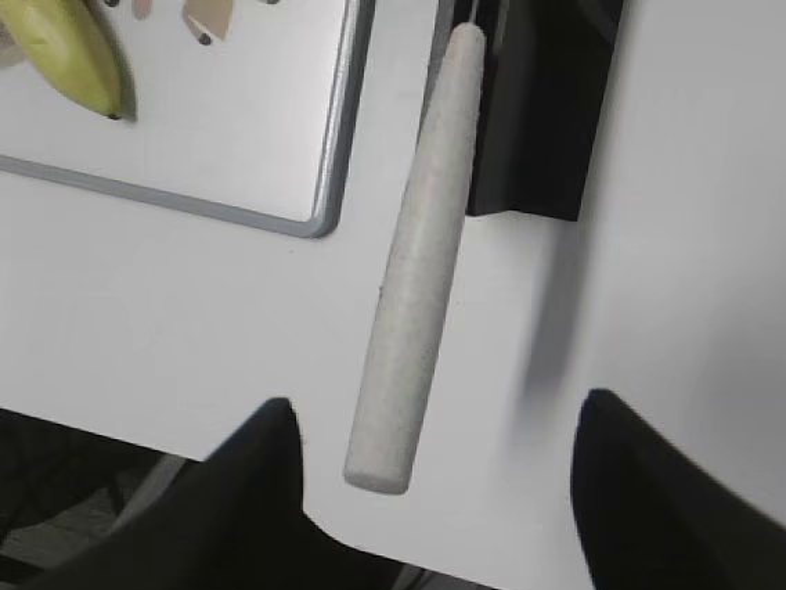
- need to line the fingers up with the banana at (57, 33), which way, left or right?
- For the banana at (57, 33), it's left.
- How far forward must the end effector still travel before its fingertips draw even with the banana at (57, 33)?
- 23.1 centimeters.
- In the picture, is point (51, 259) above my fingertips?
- Yes.
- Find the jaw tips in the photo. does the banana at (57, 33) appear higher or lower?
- The banana at (57, 33) is higher in the photo.
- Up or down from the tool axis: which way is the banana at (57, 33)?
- The gripper should go up.
